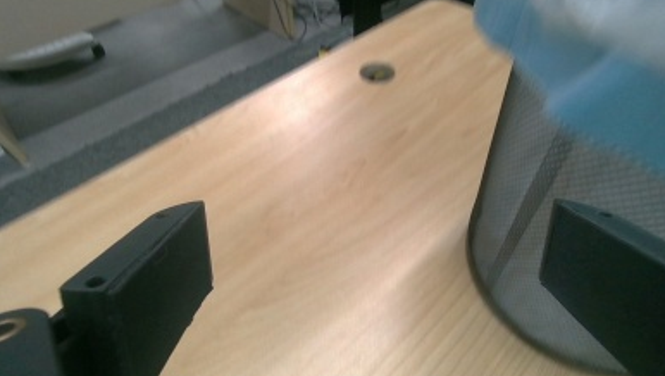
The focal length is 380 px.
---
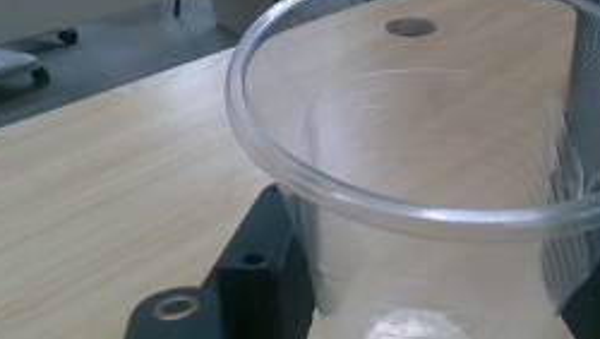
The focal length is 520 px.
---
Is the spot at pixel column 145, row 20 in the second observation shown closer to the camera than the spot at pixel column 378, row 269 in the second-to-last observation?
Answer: No
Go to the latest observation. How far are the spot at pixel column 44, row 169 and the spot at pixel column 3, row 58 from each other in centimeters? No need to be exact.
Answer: Around 165 cm
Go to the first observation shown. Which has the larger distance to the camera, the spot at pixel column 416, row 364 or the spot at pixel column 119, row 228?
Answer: The spot at pixel column 119, row 228
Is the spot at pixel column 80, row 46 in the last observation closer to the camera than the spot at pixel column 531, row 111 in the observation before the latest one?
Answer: No
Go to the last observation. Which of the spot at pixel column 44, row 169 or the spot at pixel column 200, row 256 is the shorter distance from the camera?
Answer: The spot at pixel column 200, row 256
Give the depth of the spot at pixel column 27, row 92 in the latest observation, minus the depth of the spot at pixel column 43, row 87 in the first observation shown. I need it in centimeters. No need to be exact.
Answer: 26 cm
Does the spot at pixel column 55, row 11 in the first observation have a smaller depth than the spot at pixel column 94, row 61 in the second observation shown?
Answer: Yes
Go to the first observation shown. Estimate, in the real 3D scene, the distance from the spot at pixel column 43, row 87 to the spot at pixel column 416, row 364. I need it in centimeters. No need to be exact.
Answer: Around 186 cm
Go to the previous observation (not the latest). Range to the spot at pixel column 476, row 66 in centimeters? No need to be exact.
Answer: Around 51 cm
